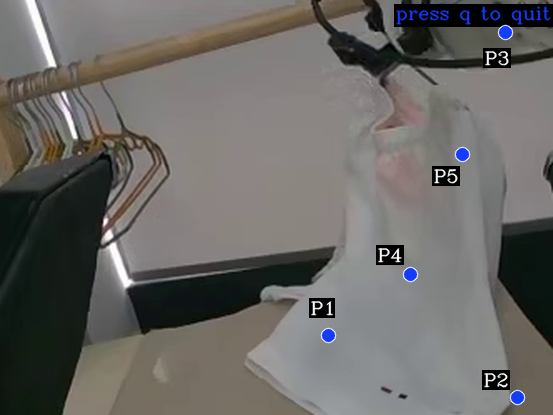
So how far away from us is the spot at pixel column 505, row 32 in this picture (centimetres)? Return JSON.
{"estimate_cm": 36.8}

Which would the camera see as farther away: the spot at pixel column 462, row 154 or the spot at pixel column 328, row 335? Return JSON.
{"estimate": "spot at pixel column 328, row 335"}

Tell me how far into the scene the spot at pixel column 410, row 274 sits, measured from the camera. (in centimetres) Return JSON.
{"estimate_cm": 61.4}

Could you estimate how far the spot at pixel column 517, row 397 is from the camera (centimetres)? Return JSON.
{"estimate_cm": 48.7}

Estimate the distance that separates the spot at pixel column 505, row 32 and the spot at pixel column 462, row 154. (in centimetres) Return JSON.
{"estimate_cm": 19.8}

